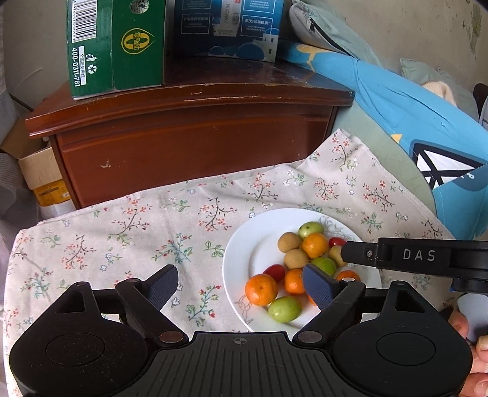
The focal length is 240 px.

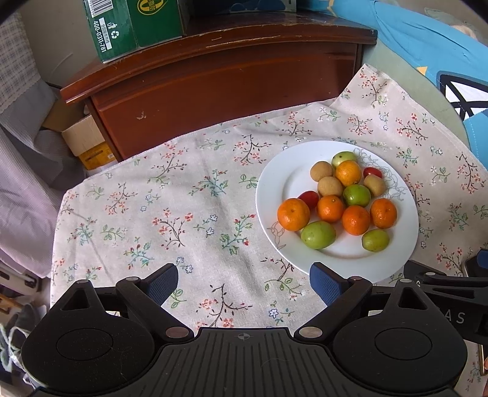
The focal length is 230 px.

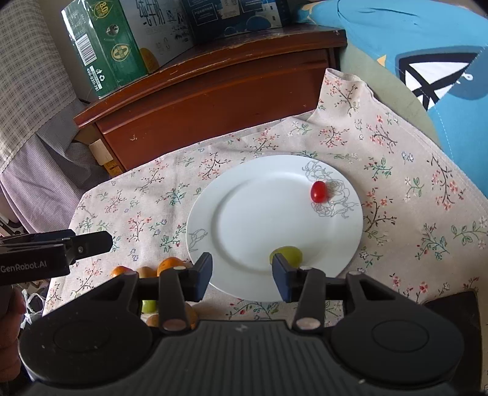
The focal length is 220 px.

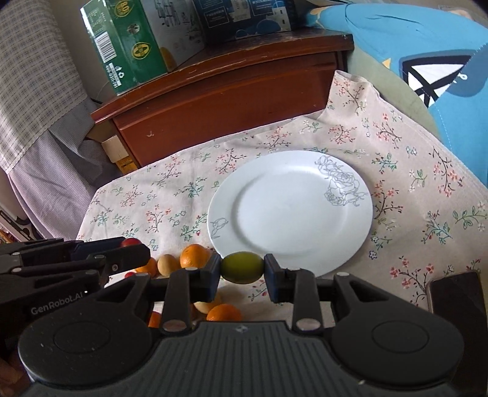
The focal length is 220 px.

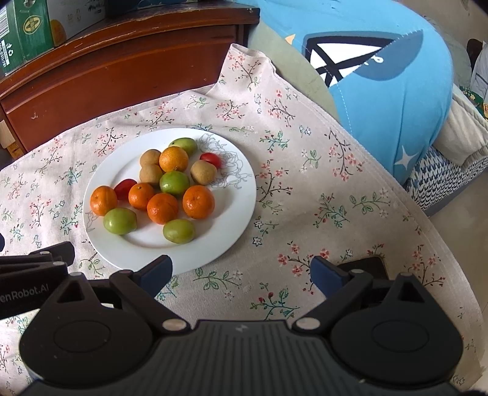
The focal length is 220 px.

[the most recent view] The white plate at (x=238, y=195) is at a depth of 247 mm.
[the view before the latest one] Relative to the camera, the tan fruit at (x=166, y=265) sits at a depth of 251 mm.
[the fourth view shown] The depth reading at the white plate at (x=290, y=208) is 280 mm.
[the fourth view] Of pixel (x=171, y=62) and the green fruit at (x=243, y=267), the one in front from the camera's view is the green fruit at (x=243, y=267).
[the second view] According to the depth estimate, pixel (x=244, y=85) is 307 mm from the camera.
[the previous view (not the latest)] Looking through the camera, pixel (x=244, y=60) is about 305 mm away.
